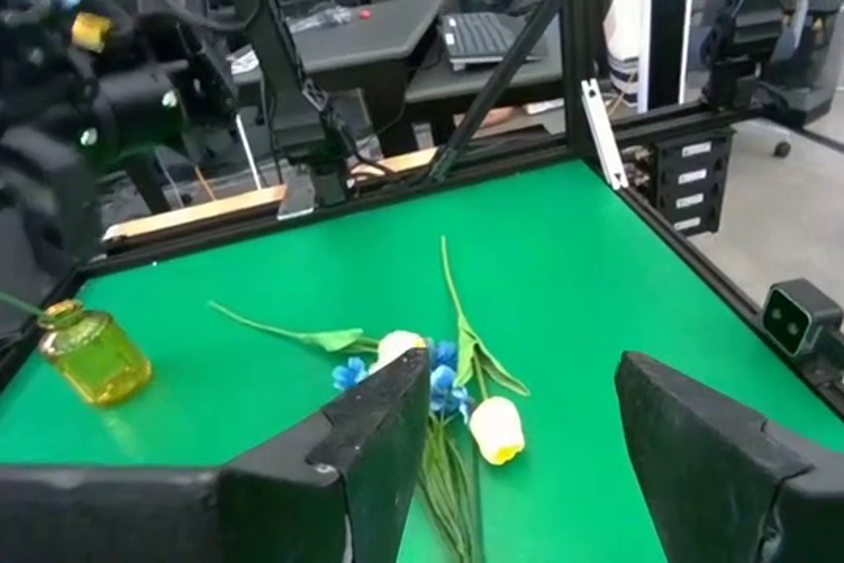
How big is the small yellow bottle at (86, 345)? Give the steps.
True size ≈ 10.8 cm
Edge pixels: (50, 306), (130, 394)
Size in pixels = √((130 - 50)² + (394 - 306)²) = 119 px
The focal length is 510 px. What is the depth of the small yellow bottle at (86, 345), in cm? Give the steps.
Depth = focal length · true size / size in pixels = 510 · 10.8 / 119 = 46.3 cm
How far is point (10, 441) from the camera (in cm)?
47.9
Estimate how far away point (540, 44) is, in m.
0.966
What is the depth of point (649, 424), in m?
0.086
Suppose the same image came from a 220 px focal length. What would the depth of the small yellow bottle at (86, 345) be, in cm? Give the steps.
Depth = focal length · true size / size in pixels = 220 · 10.8 / 119 = 20.0 cm
